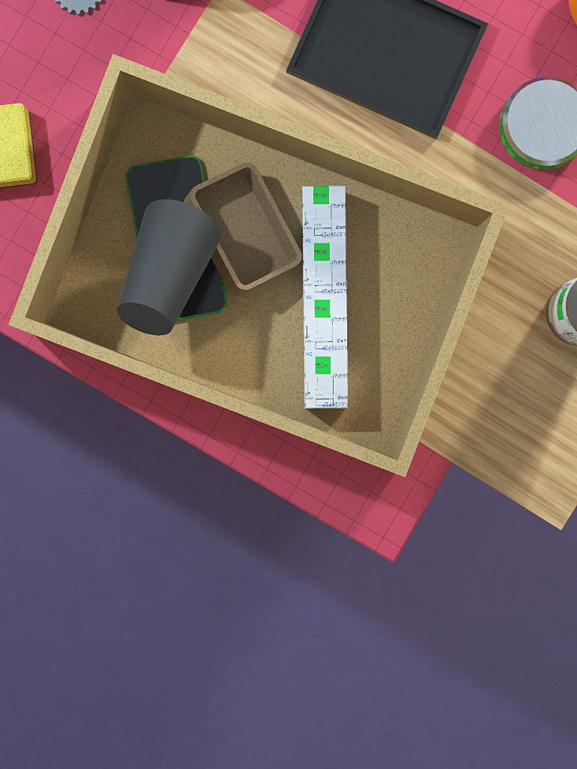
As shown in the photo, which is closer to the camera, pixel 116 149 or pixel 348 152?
pixel 348 152

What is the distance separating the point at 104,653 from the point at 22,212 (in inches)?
36.39

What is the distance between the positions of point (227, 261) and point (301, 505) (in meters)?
0.25

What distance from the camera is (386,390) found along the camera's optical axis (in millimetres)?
1562

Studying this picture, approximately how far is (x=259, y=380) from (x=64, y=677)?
2.972 feet

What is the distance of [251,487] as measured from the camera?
7.583ft

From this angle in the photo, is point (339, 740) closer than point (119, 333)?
No

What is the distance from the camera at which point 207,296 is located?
5.101ft

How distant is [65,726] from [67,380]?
494 mm

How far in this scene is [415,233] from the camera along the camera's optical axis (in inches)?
61.55

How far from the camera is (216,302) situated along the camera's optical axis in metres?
1.55

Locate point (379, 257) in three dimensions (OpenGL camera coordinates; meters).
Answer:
(0.088, 0.122, -1.563)

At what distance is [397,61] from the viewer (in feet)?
5.13

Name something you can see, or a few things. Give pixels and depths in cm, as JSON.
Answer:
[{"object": "tray", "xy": [246, 229], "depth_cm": 155.2}, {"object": "cup", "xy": [166, 264], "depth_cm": 144.3}]

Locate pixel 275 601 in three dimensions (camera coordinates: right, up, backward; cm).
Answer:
(-1.9, -30.9, -231.0)

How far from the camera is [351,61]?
1565mm

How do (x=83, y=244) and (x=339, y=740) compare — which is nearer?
(x=83, y=244)

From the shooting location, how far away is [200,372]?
1562mm
